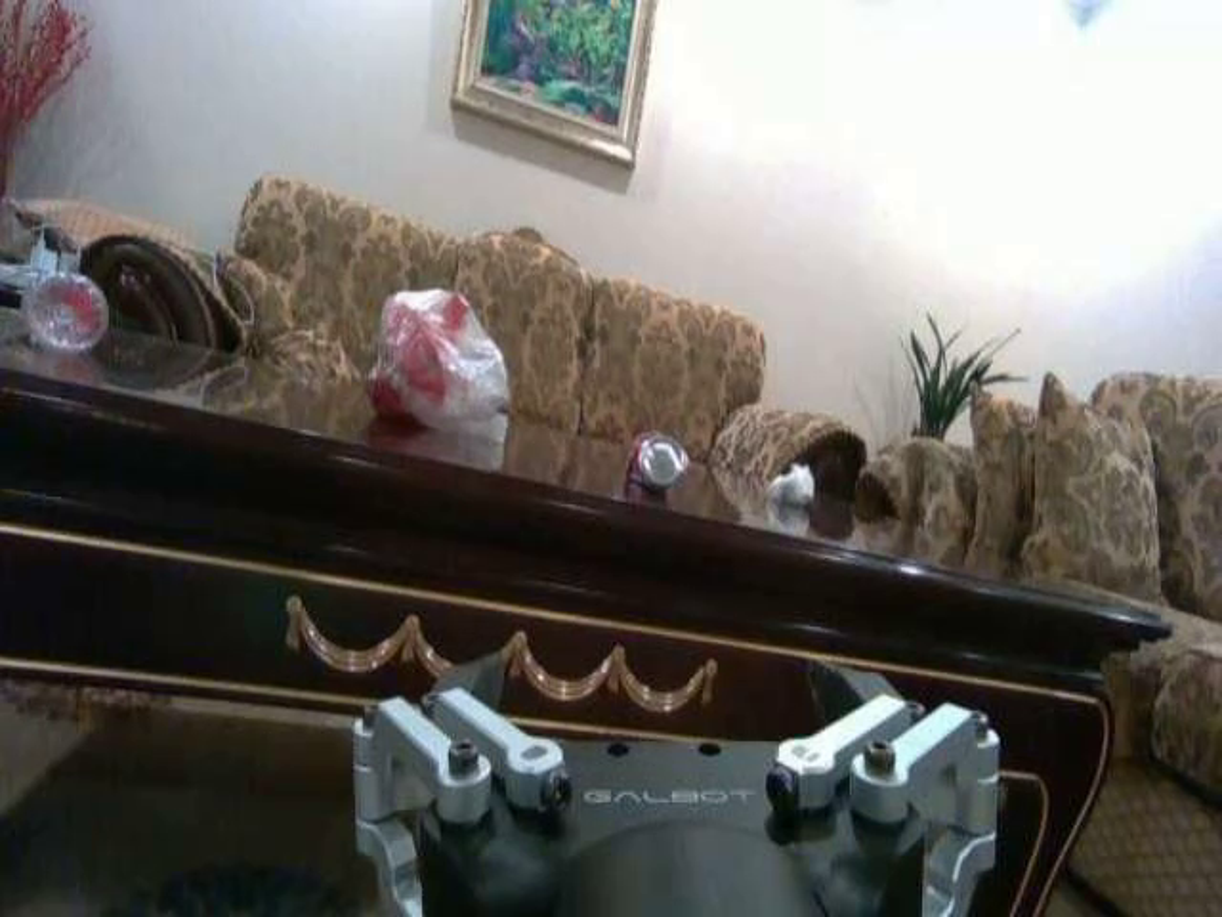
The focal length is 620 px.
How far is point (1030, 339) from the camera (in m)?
3.294
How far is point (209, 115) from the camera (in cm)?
239.4
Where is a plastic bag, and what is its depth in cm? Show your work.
Location: (440, 373)
Endpoints: (377, 360), (503, 360)
Apparent size = 503 - 377 = 126 px
True size: about 15.7 cm
Distance = focal length * true size / apparent size = 620 * 15.7 / 126 = 77.3 cm
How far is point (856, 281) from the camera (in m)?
3.056
